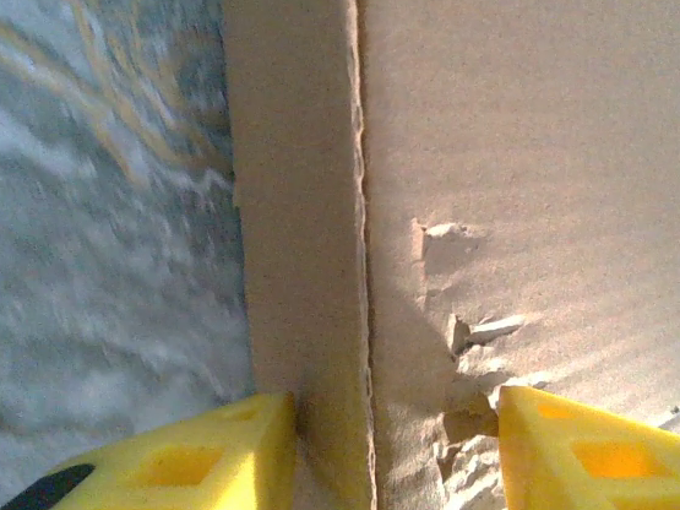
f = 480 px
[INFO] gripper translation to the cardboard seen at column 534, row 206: 3.0 centimeters to the right, then 3.3 centimeters up, then 2.6 centimeters forward
